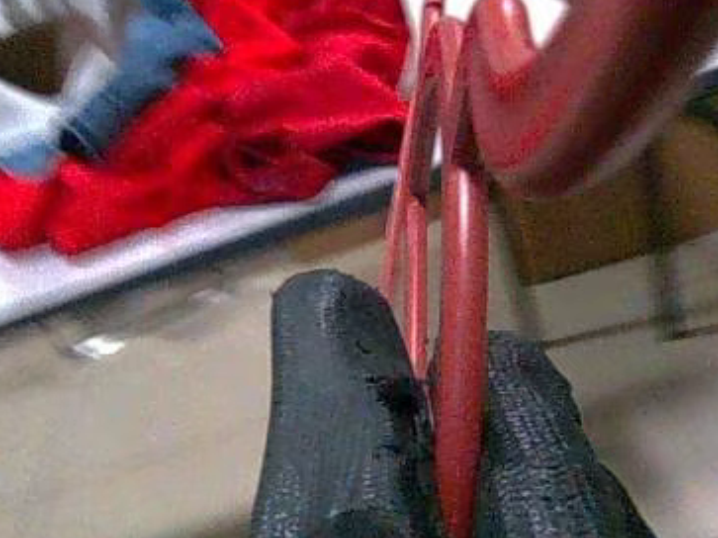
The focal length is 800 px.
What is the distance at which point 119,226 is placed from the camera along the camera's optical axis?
0.53 m

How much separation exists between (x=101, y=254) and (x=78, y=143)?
75mm

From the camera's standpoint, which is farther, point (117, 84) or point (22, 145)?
point (22, 145)

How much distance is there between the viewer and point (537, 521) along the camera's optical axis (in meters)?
0.06

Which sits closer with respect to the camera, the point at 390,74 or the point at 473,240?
the point at 473,240

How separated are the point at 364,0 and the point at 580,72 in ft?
1.97

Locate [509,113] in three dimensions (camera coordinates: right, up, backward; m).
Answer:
(0.011, 0.012, -0.061)

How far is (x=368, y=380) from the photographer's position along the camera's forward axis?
0.07 meters

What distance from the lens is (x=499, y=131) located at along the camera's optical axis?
0.06 metres

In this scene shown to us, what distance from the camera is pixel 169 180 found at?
1.743ft

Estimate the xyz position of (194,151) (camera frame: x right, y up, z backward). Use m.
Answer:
(-0.108, 0.077, -0.527)

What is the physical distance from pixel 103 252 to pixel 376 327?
0.49 m

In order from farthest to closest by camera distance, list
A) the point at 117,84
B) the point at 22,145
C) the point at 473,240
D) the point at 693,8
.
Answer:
the point at 22,145 > the point at 117,84 > the point at 473,240 > the point at 693,8

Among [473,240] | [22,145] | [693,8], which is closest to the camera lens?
[693,8]

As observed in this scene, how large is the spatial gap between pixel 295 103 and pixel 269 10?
152mm

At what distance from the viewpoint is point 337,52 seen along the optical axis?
23.05 inches

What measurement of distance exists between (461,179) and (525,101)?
0.72 inches

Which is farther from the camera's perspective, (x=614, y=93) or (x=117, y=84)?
(x=117, y=84)

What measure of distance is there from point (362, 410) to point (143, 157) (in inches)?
19.74

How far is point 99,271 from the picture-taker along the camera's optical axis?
0.51 m

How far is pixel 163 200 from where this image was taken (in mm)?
534

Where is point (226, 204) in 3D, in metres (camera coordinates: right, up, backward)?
(-0.088, 0.042, -0.532)

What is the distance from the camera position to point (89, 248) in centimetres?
53.5
